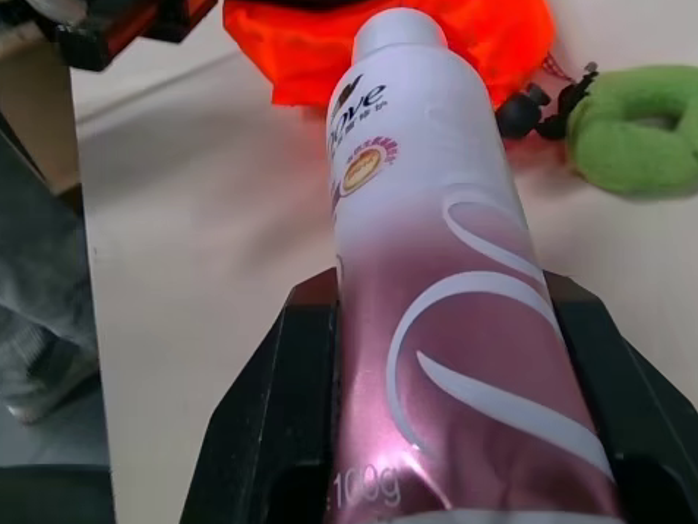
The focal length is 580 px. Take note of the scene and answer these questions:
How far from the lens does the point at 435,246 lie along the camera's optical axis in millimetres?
74

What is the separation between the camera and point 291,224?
219 millimetres

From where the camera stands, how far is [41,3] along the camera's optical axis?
0.588 ft

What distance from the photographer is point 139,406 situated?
0.179 metres

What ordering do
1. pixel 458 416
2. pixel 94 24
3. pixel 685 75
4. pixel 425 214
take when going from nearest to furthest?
pixel 458 416 → pixel 425 214 → pixel 94 24 → pixel 685 75

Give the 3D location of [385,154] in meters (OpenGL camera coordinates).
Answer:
(0.006, 0.018, -0.097)

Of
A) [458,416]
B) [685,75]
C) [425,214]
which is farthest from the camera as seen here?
[685,75]

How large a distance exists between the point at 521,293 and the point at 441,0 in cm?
15.1

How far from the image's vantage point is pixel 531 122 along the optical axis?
0.207 m

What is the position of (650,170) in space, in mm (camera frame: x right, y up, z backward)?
(104, 31, -194)

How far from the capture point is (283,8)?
0.622 feet

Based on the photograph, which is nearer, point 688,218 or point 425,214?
point 425,214

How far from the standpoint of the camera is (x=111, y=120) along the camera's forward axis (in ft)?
0.974

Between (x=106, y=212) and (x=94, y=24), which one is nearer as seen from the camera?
(x=94, y=24)

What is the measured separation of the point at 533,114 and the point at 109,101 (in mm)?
222

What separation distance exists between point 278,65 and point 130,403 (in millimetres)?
119

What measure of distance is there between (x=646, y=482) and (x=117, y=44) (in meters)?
0.160

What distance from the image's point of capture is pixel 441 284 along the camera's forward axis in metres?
0.069

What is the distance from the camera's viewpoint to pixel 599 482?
0.186 ft

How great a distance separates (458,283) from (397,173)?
0.092 feet

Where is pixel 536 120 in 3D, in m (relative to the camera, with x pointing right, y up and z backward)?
(0.069, 0.052, -0.208)

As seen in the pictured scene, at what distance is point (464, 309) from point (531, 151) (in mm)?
176

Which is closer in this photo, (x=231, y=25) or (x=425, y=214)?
(x=425, y=214)
